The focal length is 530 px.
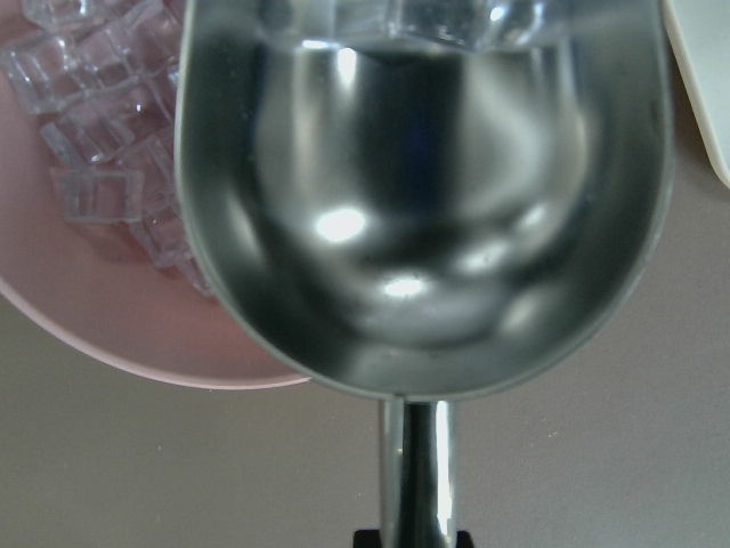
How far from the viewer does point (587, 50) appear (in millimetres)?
121

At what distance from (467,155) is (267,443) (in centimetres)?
20.4

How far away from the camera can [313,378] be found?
0.376ft

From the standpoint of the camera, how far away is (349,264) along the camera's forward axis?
122 mm

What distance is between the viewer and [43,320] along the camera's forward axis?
168 millimetres

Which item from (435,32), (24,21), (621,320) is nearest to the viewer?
(435,32)

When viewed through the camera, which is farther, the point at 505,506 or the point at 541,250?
the point at 505,506

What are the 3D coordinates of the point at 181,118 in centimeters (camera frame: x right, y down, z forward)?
(-3.9, -3.2, 11.1)

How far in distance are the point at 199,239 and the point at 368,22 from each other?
60 millimetres

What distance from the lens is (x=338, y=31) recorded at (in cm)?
11.4

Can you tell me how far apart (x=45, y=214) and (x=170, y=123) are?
6.0 cm

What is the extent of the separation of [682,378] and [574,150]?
0.680ft

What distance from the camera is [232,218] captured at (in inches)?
4.61

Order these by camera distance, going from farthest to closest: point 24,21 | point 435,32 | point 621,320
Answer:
point 621,320 → point 24,21 → point 435,32

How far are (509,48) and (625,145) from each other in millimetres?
35

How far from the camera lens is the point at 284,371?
0.173 metres

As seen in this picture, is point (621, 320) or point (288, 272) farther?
point (621, 320)

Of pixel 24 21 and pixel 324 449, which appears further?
pixel 324 449

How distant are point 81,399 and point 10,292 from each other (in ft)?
0.391

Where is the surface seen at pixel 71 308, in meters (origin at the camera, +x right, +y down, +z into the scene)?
(-0.100, 0.012, 0.178)

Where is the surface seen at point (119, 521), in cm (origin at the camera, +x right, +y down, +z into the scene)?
(-13.0, 13.0, 27.6)

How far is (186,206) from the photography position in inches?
4.52

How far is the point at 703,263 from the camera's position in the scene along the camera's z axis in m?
0.267
